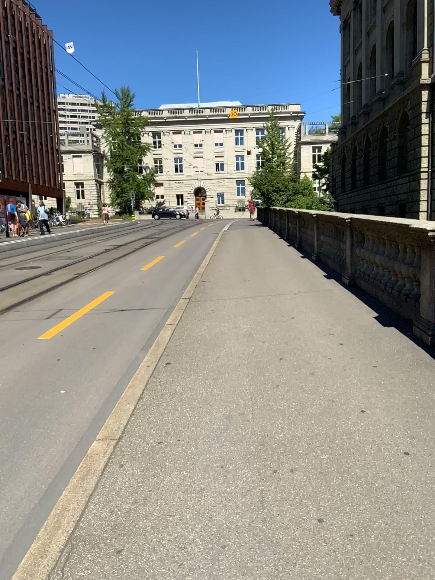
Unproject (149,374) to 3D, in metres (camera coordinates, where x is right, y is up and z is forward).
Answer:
(-0.58, -0.72, 4.07)

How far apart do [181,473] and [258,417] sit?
0.77 m

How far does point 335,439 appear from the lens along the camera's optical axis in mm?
2773

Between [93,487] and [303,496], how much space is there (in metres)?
1.06

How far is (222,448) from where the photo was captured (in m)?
2.76

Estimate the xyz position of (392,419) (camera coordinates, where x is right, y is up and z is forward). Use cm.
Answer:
(107, -80, 297)

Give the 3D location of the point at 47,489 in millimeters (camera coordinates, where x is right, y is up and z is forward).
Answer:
(-902, -1062, 2553)

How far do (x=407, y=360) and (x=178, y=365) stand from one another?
1907 millimetres

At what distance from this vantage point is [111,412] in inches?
132

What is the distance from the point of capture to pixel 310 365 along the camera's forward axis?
12.9 ft

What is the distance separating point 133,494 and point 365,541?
1.09 meters

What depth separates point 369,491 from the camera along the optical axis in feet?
7.45

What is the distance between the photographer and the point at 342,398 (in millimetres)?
3301

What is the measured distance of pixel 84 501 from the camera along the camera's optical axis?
2.36 m

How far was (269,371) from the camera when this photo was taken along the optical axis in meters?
3.87

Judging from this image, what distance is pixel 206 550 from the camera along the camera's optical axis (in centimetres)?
197

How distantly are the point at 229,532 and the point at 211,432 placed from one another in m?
0.91
